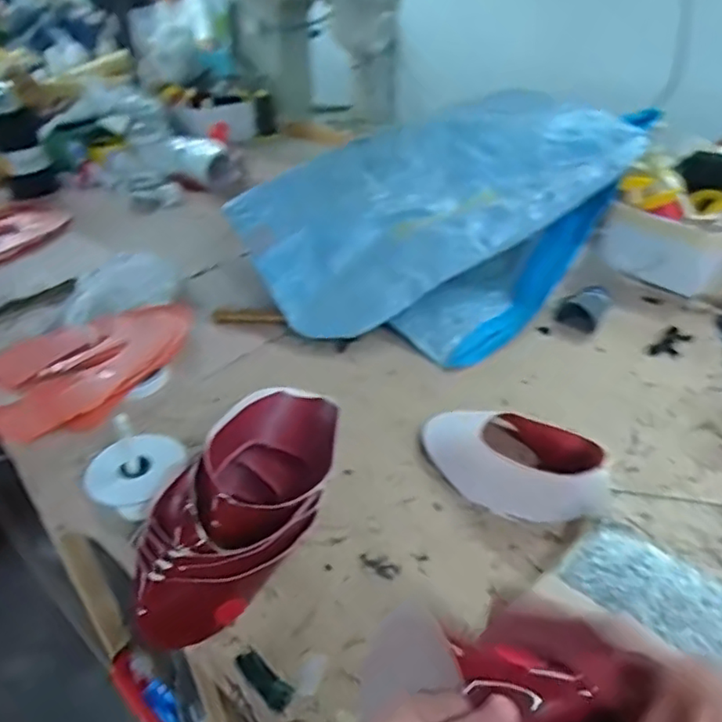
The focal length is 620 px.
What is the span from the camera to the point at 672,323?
31.39 inches

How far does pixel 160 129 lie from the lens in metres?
1.274

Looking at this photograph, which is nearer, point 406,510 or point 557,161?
point 406,510

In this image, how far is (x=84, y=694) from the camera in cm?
121.4

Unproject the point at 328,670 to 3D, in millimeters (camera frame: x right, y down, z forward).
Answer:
(-25, 234, 468)

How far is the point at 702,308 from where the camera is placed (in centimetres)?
84.4

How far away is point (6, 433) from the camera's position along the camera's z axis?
66.1 centimetres

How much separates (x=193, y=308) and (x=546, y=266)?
1.693 feet

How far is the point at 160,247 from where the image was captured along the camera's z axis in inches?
48.37

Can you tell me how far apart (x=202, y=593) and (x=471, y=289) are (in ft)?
1.693

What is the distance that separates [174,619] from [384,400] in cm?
33.2

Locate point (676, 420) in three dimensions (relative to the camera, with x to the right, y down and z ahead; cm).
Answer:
(34.1, 6.5, 66.8)

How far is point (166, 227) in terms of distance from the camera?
4.018 ft

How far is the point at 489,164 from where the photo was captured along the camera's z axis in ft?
2.854

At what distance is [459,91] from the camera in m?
1.523

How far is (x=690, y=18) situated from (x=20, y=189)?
1273 millimetres

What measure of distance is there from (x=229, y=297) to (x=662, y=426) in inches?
27.63

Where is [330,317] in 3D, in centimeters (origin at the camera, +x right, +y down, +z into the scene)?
(-4.2, -5.9, 84.7)

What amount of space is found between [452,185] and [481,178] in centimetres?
4.6

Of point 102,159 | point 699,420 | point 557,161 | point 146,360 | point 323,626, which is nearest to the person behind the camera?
point 323,626

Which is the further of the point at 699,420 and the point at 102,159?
the point at 102,159

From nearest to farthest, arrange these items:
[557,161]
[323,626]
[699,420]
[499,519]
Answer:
[323,626], [499,519], [699,420], [557,161]

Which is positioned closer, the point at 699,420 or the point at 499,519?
the point at 499,519
